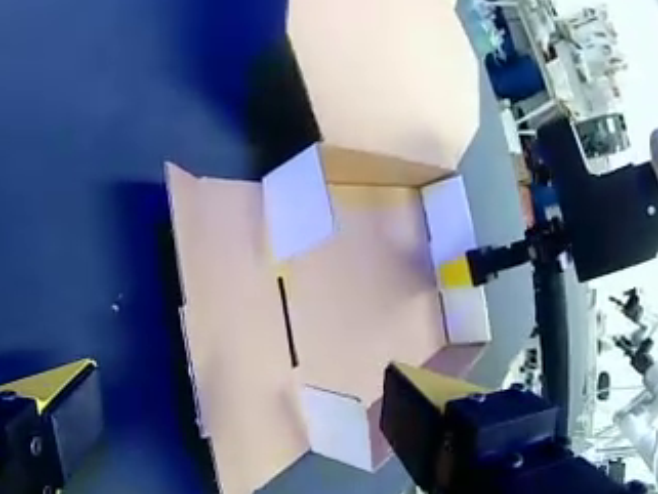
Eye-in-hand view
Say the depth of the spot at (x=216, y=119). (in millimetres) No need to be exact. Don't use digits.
One hundred eighty-nine millimetres
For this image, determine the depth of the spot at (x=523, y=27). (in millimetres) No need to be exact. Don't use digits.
Three thousand eight hundred fifty-nine millimetres
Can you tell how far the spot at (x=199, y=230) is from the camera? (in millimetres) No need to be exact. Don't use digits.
One hundred sixty-two millimetres
